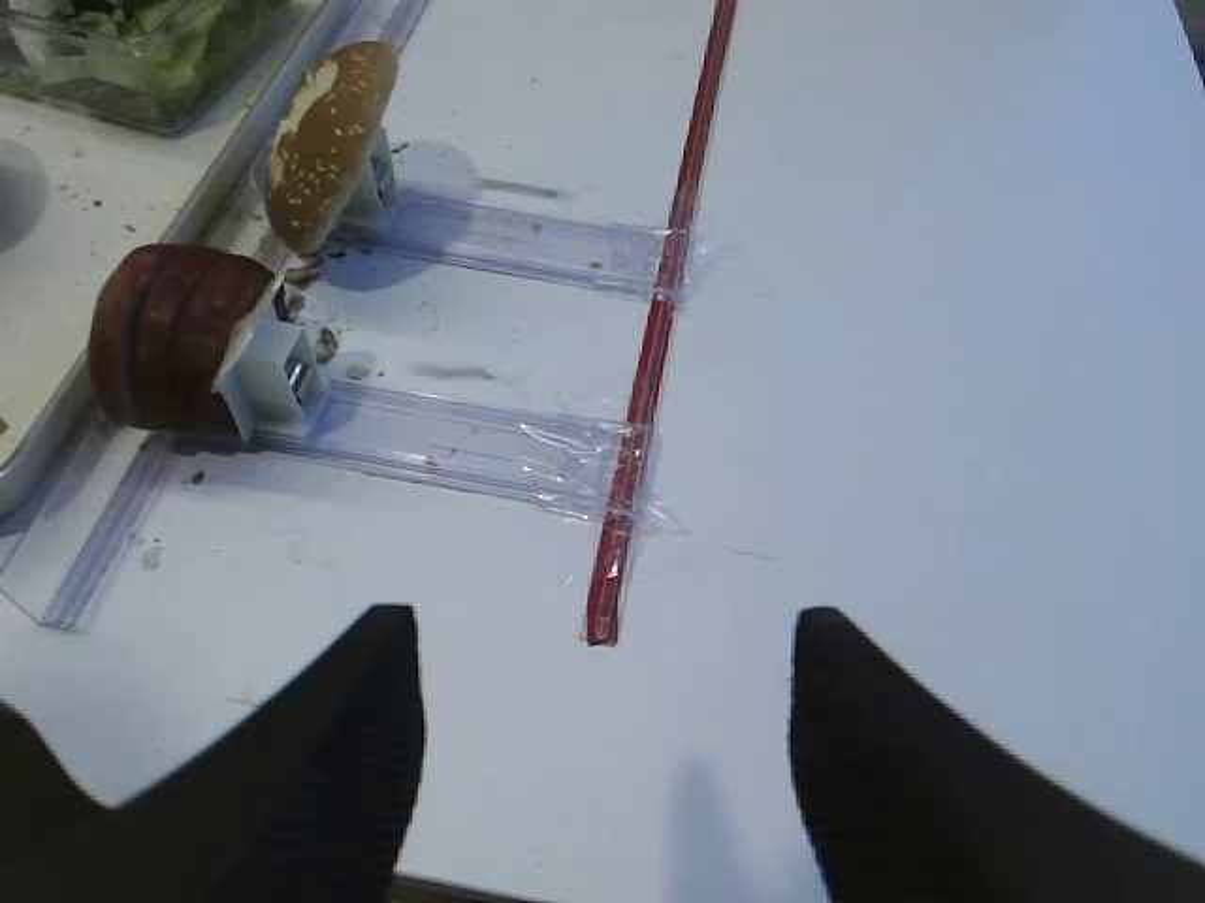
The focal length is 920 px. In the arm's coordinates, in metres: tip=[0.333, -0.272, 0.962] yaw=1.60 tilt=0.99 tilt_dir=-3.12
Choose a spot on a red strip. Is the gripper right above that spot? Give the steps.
Red strip: pixel (650, 371)
Where the gripper would land: (593, 888)
Gap right in the image ≈ 0.021 m
Gap up in the image ≈ 0.185 m
Image right, in the arm's axes = (cos(yaw), sin(yaw)) = (cos(1.60), sin(1.60)) = (-0.029, 1.000)
Image up, in the arm's axes = (-sin(yaw), cos(yaw)) = (-1.000, -0.029)
Move = gap right × image right + gap up × image up = 0.021 × (-0.029, 1.000) + 0.185 × (-1.000, -0.029) = (-0.186, 0.016) m
New position = tip + move = (0.333, -0.272) + (-0.186, 0.016) = (0.147, -0.256) m
Distance to move = √((-0.186)² + 0.016²) = 0.187 m
Lined up (within 0.02 m)? 0.187 ≥ 0.02, so no
